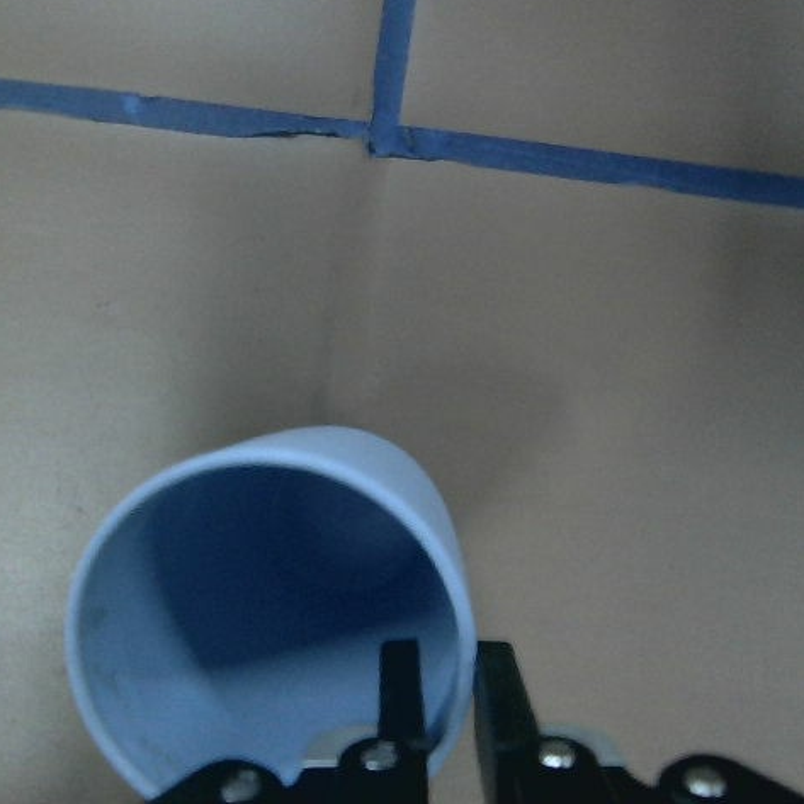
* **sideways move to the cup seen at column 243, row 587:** 2 inches to the left.
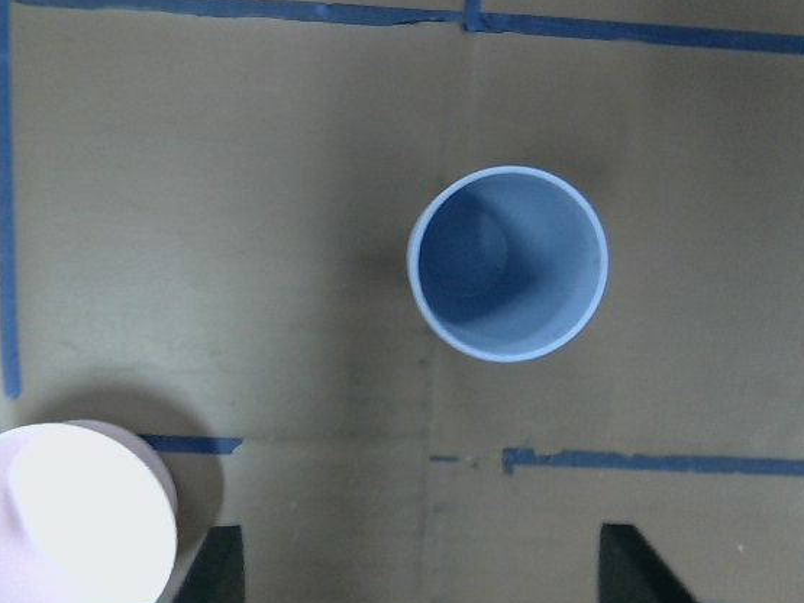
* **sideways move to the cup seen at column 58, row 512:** 8 inches to the left.
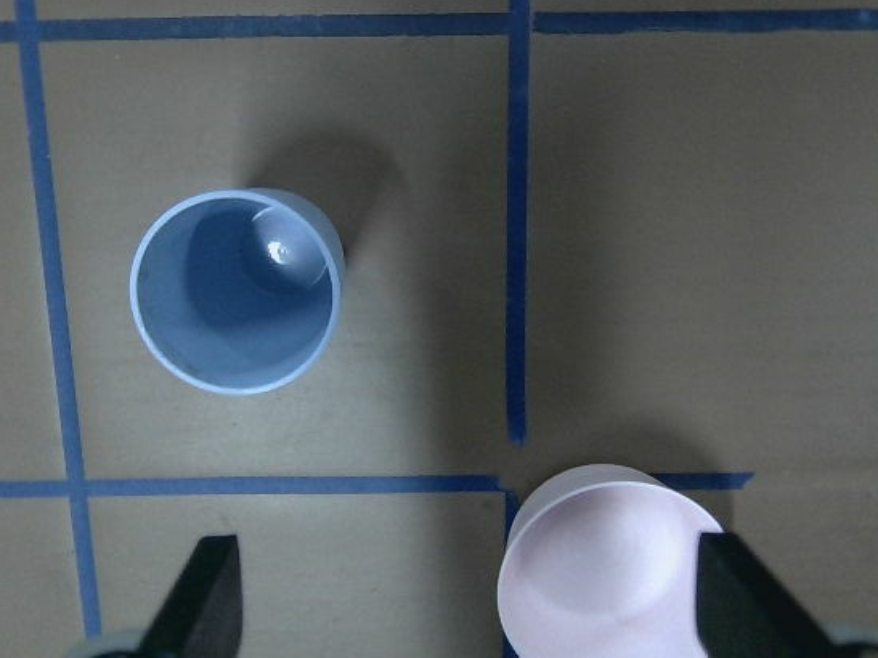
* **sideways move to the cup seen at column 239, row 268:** 4 inches to the left.
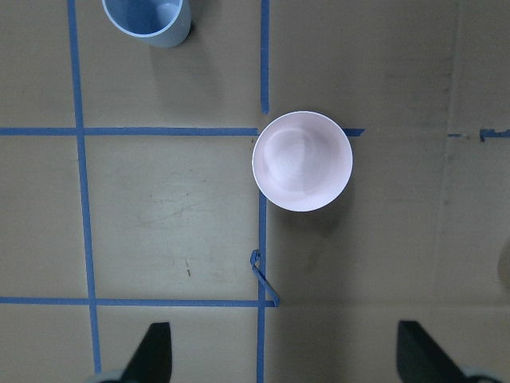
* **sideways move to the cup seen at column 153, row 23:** 6 inches to the left.
